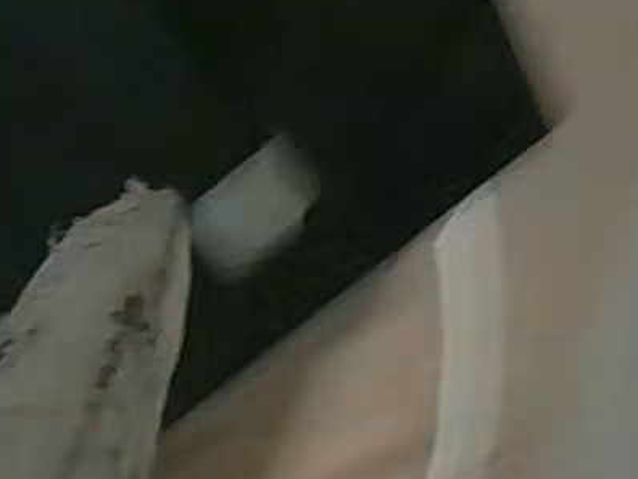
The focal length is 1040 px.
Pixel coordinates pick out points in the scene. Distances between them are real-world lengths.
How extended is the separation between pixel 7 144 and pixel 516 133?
0.488 ft

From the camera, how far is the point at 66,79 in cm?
24.7

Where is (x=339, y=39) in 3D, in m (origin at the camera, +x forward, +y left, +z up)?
(0.273, -0.006, 0.051)

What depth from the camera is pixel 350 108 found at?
28.4 cm

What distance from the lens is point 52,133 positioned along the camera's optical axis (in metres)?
0.251

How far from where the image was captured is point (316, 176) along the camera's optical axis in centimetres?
28.8

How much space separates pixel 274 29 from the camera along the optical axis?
0.263m

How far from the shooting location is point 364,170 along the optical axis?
0.295 m

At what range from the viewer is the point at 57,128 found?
0.825 feet

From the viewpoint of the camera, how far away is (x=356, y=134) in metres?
0.287

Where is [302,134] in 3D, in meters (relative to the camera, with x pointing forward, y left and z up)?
(0.280, 0.004, 0.027)

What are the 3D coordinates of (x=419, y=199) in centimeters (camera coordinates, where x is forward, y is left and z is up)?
(30.8, -3.1, 1.2)

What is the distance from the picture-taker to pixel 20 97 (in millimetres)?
244
